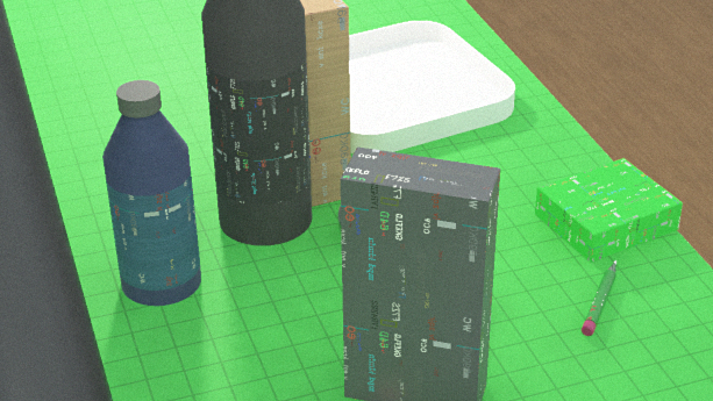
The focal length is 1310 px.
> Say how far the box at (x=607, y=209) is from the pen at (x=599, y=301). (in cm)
9.6 centimeters
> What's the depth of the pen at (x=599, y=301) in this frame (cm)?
96.8 centimeters
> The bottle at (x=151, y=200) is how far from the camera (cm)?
93.0 centimeters
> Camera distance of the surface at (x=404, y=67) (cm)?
127.6 centimeters
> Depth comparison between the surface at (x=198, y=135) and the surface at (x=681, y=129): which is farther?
the surface at (x=681, y=129)
